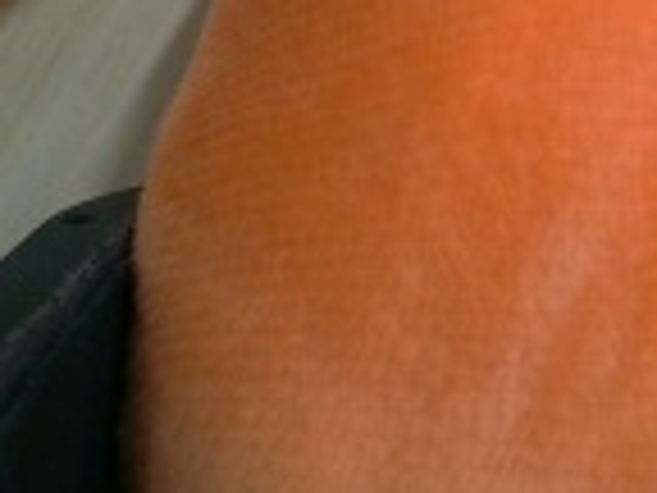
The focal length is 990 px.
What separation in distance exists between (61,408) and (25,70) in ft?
0.21

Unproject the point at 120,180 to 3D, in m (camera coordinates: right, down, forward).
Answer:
(-0.023, -0.008, 0.119)

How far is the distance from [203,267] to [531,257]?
0.93 inches

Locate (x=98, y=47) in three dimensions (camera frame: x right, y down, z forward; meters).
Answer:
(-0.027, -0.024, 0.123)

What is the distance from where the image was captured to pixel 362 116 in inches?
2.47

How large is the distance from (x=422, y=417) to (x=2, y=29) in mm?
87

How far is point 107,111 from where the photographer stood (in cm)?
12.1

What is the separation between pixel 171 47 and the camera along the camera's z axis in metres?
0.12

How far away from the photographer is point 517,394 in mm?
56

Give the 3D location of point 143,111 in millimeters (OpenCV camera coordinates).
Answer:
(-21, -16, 121)

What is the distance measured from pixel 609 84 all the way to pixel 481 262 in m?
0.01

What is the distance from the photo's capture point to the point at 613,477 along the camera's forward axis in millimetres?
55

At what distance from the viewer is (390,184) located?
0.200 ft

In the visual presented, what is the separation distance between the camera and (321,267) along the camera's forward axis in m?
0.06

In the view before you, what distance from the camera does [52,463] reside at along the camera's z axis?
71 millimetres

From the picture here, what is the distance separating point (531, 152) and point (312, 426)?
0.82 inches

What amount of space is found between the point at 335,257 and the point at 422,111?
0.034 feet

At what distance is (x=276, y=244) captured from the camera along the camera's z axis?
0.213ft
